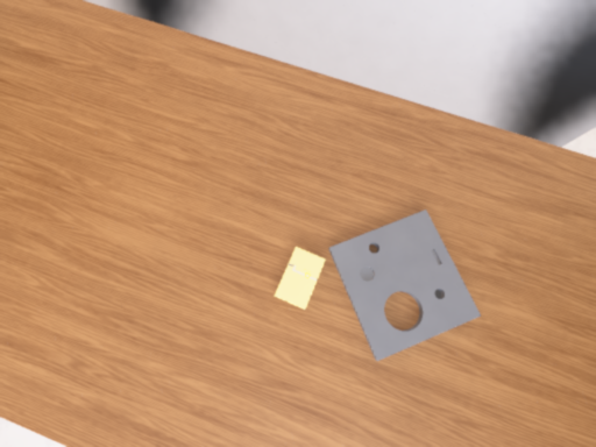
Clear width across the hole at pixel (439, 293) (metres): 0.013
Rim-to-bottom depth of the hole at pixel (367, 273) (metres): 0.003
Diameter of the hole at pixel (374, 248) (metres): 0.015
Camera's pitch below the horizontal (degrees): 76
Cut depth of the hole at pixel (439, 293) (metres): 0.010
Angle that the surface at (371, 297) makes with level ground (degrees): 0
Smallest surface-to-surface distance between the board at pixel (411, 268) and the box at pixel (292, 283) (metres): 0.011
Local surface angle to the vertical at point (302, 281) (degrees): 90
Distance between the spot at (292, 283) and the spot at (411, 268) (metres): 0.158
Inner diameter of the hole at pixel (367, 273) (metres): 0.019
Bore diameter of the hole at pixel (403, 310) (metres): 0.049
